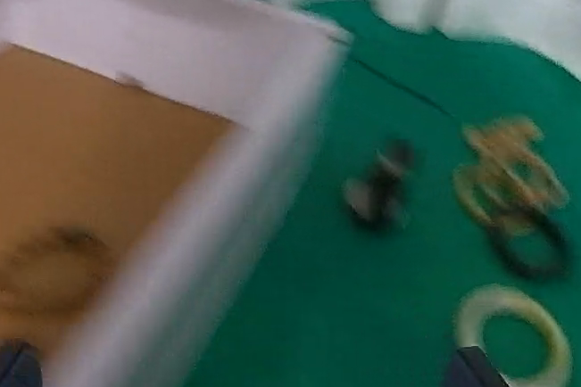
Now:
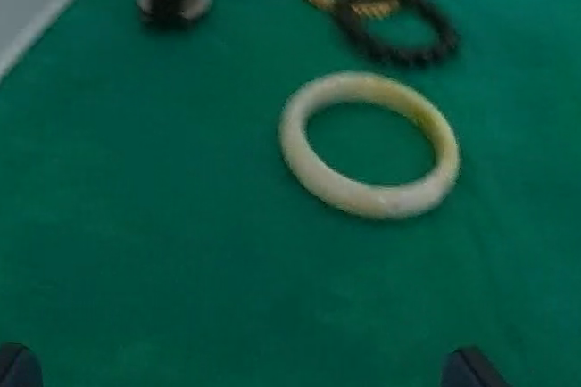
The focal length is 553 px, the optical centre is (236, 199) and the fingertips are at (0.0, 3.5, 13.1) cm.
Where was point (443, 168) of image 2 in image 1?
[559, 369]
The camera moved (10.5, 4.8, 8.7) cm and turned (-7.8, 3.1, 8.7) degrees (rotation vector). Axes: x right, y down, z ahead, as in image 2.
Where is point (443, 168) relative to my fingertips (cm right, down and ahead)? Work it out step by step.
Match in image 1: (559, 369)
Lens distortion: too large to triangulate
Estimated depth ≈ 21.7 cm
Right of the camera ≈ 8.5 cm
Down from the camera ≈ -1.3 cm
Offset = (right, down, depth) − fingertips = (8.5, -1.3, 21.7) − (0.0, 3.5, 13.1) = (8.5, -4.8, 8.6) cm
Would closing now pinch that exact spot? no
